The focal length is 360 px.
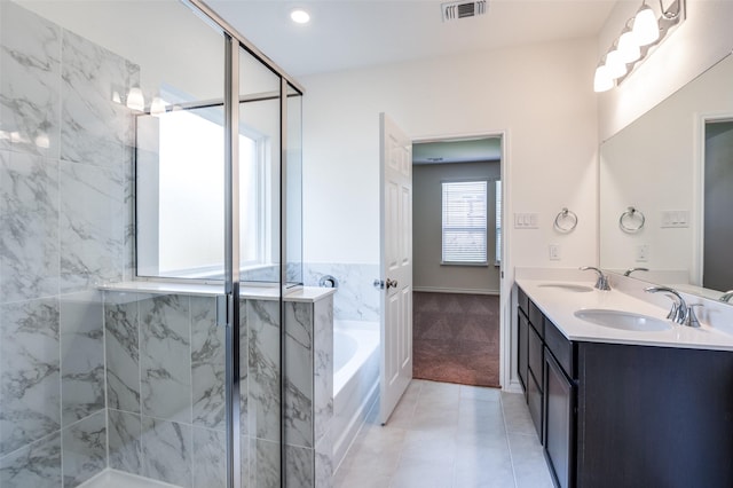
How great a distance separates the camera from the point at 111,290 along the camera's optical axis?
1726 millimetres

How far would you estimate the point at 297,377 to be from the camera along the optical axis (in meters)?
1.57

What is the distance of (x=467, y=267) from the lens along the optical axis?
6.70 metres

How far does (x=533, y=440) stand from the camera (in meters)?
2.11

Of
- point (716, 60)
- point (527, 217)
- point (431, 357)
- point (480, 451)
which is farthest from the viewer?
point (431, 357)

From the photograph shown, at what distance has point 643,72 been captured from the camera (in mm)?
2041

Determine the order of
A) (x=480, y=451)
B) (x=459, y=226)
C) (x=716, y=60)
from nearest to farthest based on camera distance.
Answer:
(x=716, y=60), (x=480, y=451), (x=459, y=226)

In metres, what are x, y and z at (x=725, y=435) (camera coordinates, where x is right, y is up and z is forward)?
(1.22, -0.65, 1.22)

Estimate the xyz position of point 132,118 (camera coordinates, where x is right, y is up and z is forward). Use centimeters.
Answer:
(-118, 63, 181)

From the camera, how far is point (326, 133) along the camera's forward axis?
3.19m

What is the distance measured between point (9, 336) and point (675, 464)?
8.25 ft

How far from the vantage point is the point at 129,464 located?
5.62 feet

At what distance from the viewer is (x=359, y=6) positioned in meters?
2.27

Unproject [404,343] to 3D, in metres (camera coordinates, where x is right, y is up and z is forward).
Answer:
(0.29, -0.76, 2.76)

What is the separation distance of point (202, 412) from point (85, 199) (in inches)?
43.4

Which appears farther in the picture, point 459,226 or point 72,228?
point 459,226

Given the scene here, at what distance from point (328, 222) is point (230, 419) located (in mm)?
1959

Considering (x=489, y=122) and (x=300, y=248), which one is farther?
(x=489, y=122)

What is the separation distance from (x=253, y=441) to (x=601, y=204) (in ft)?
8.74

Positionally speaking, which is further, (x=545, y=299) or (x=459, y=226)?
(x=459, y=226)

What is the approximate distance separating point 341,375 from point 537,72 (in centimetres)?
258

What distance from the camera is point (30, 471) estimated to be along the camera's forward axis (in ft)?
4.88

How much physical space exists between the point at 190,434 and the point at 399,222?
176 centimetres
